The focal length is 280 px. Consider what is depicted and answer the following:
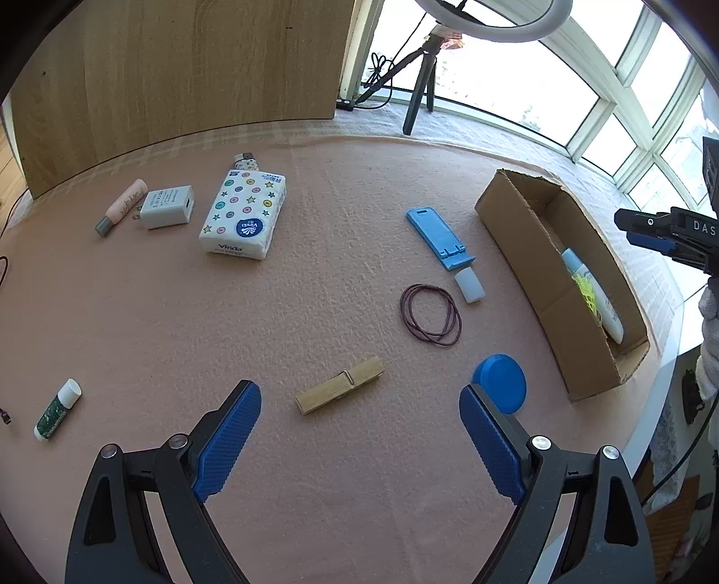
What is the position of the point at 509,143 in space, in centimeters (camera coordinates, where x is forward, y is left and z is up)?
(52.4, -36.7, 40.5)

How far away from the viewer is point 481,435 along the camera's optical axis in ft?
0.283

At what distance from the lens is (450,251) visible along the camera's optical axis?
0.253 meters

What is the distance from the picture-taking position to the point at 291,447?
15.0 cm

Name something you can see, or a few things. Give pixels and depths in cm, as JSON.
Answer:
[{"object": "pink cloth", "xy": [315, 494], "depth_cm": 13.8}]

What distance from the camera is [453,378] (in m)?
0.196

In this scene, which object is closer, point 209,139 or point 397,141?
point 209,139

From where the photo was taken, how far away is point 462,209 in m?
0.302

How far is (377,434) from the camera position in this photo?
16.5 centimetres

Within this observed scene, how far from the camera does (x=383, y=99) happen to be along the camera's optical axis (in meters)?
0.439

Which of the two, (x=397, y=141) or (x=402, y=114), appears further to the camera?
(x=402, y=114)

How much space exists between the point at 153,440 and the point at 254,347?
99 millimetres

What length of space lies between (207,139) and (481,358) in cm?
41.2

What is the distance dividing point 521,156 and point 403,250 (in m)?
0.510

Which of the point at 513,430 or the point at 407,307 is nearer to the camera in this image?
the point at 513,430

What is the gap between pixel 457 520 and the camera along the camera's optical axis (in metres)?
0.142

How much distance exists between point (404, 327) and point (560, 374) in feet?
0.578

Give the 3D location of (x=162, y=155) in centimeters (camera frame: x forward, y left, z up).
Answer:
(25.1, 26.0, 19.8)
